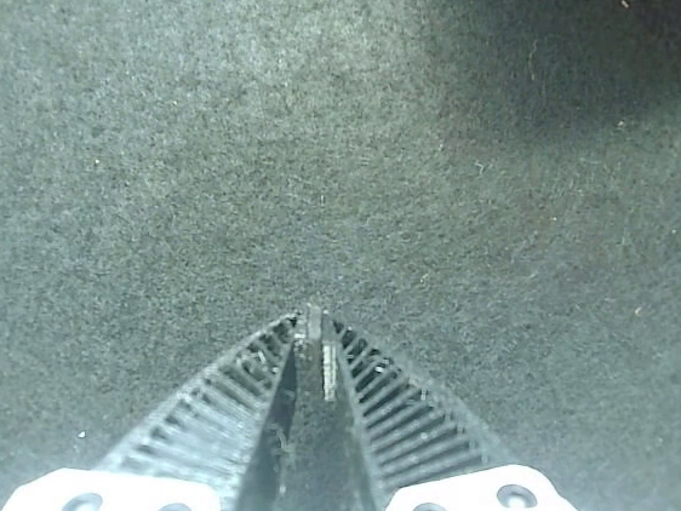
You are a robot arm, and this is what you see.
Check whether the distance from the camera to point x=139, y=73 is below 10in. Yes
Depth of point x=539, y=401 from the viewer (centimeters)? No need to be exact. I'd say 14cm.
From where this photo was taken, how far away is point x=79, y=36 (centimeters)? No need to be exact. Point x=79, y=36 sits about 16cm away.
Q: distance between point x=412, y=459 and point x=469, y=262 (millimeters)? About 67mm.
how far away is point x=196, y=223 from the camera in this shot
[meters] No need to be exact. Maybe 0.15m.
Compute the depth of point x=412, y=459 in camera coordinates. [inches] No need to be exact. The depth is 3in.
